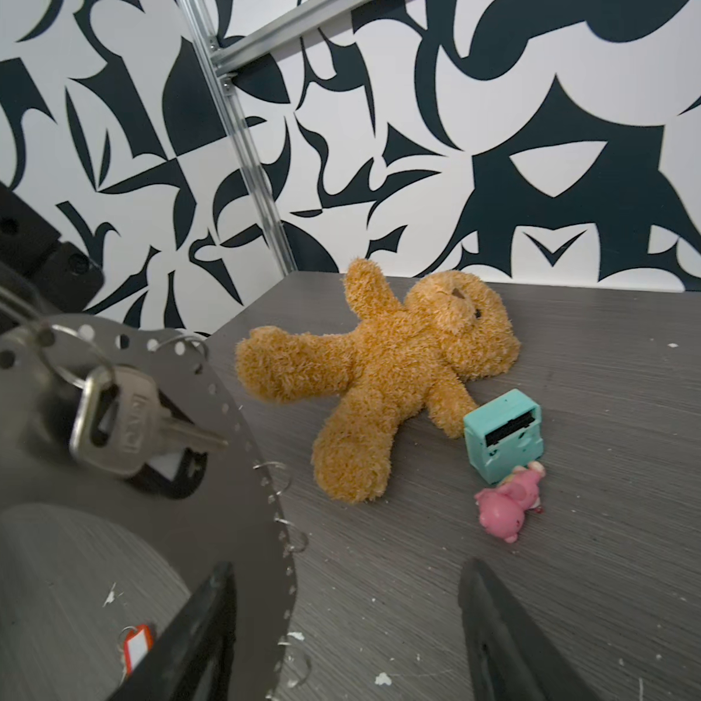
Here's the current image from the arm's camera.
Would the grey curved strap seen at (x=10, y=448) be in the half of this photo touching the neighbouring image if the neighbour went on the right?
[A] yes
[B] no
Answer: [B] no
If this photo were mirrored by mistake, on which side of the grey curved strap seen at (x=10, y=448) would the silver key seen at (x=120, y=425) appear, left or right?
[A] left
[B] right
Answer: [A] left
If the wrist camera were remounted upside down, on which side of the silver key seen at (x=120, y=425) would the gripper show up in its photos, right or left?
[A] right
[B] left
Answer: [B] left
